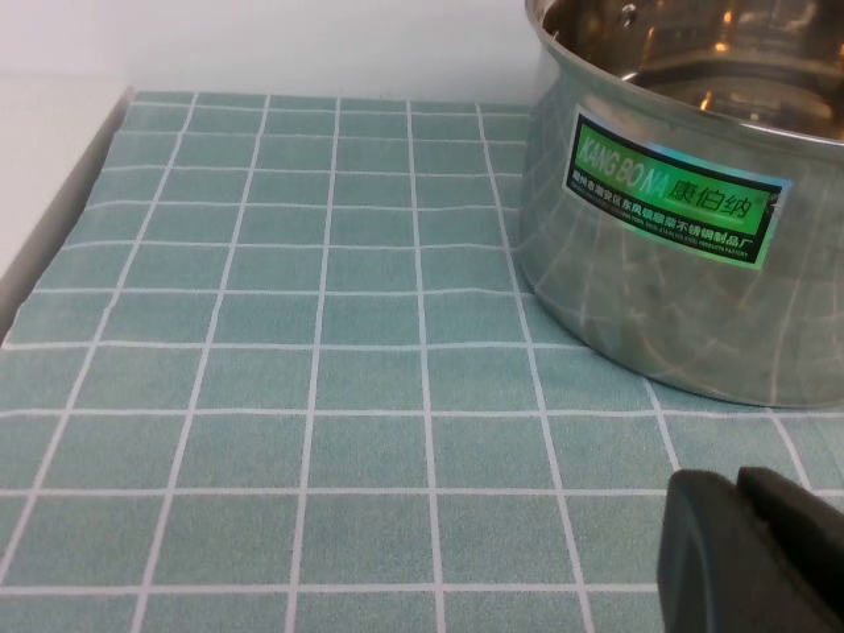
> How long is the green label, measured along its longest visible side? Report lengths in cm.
8.4 cm
